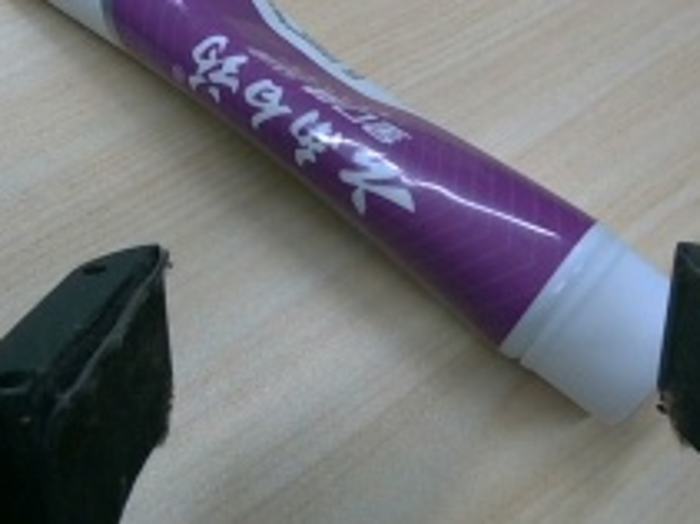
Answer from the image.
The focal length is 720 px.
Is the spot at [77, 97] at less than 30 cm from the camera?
Yes
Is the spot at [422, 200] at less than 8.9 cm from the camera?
No
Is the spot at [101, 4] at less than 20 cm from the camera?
Yes
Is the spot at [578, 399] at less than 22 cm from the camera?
Yes
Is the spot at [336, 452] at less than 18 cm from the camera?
Yes
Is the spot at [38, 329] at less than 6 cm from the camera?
No
